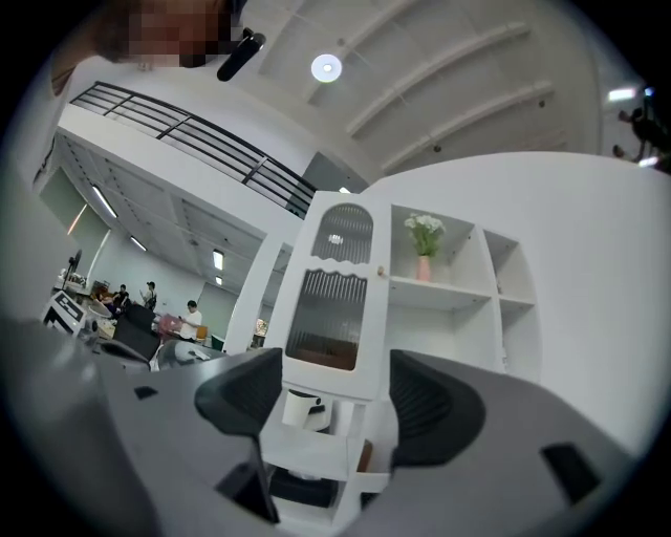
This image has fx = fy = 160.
Point to a flower vase, then give the depth in centimeters.
(423, 254), 55 cm
Tell me the distance from the camera to the surface at (192, 297). Report lengths in centimeters. Digits only.
452
depth from camera for the surface at (218, 162)
Report lengths in centimeters. Digits only.
162
Point to a shelf, then give the depth in centimeters.
(451, 294), 45 cm
